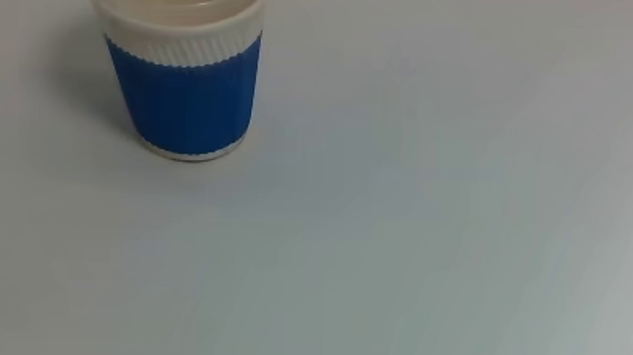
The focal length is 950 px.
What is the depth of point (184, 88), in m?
0.34
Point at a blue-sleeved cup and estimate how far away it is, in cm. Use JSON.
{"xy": [178, 46], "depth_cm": 31.9}
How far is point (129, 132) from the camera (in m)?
0.38
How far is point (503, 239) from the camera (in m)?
0.37
